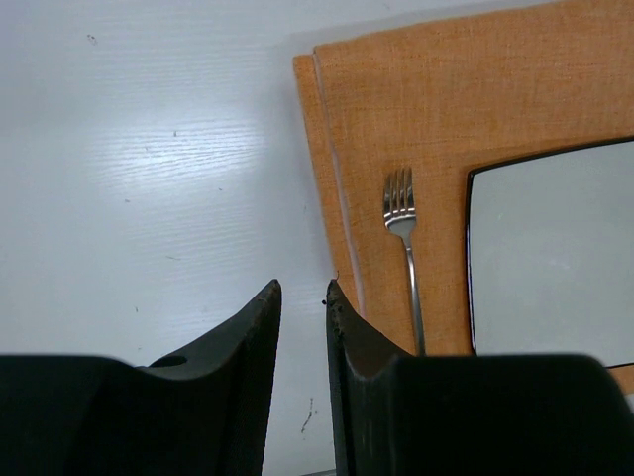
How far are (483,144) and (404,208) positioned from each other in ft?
0.269

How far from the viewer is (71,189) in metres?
0.297

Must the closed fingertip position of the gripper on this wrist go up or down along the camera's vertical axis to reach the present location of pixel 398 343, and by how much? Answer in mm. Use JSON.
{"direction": "down", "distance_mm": 75}

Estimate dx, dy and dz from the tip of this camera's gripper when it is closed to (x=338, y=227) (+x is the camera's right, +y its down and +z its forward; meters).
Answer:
(0.023, -0.028, 0.161)

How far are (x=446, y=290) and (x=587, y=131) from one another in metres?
0.173

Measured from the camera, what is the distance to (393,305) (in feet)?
1.117

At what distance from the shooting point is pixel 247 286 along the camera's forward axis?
1.087 feet

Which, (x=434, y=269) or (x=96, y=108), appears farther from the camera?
(x=434, y=269)

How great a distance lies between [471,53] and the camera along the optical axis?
280 millimetres

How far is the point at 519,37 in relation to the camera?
0.921 feet

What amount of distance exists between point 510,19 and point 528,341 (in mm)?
267

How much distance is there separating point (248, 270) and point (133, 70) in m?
0.173

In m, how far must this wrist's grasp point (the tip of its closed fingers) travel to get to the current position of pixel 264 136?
0.184

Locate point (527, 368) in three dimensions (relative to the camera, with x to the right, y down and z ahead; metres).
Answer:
(0.018, 0.011, 0.033)

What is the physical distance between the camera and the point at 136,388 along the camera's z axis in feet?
0.138

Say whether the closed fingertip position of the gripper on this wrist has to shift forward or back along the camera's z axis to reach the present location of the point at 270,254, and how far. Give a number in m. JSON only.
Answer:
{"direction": "forward", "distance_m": 0.177}

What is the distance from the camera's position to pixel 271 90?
0.293 m

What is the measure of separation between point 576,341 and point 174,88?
407mm

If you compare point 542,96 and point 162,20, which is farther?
point 542,96

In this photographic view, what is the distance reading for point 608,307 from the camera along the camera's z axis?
35.1 cm

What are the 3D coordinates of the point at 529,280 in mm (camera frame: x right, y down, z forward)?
(185, 33, 336)

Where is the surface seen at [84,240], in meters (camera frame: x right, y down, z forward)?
(-0.185, -0.001, 0.308)

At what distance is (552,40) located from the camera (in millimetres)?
284

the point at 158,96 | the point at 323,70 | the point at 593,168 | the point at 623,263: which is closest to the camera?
the point at 323,70

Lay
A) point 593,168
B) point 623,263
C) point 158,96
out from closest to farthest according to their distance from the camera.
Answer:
point 158,96
point 593,168
point 623,263

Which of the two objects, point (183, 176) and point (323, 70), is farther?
point (183, 176)

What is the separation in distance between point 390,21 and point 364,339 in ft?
0.905
